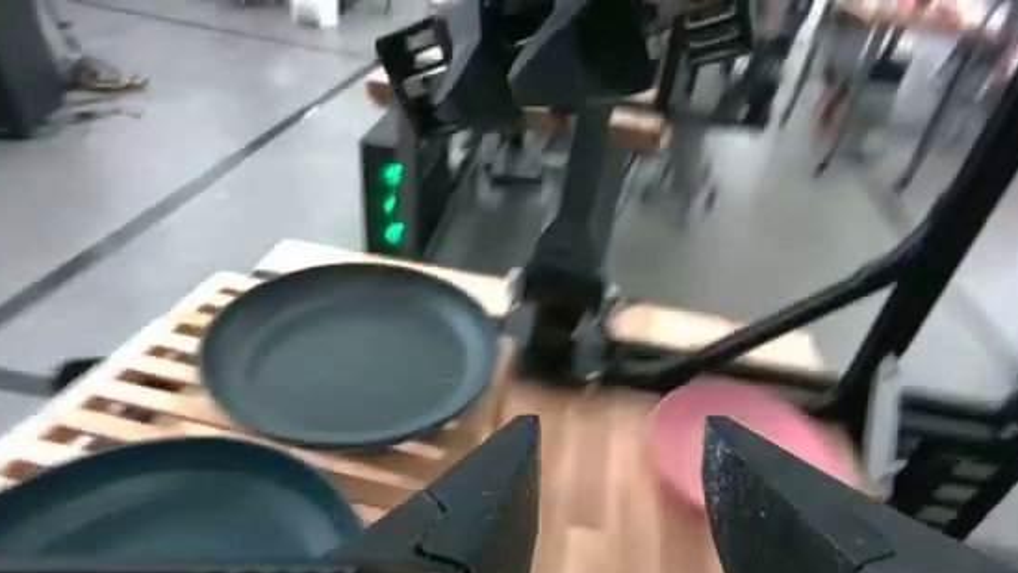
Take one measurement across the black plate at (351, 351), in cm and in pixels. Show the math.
Physical size ~ 18.3 cm
Edges: (201, 356), (496, 356)
Size in pixels = 496 - 201 = 295 px
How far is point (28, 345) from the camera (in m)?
1.860
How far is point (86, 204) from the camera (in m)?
2.523
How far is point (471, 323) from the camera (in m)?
0.448
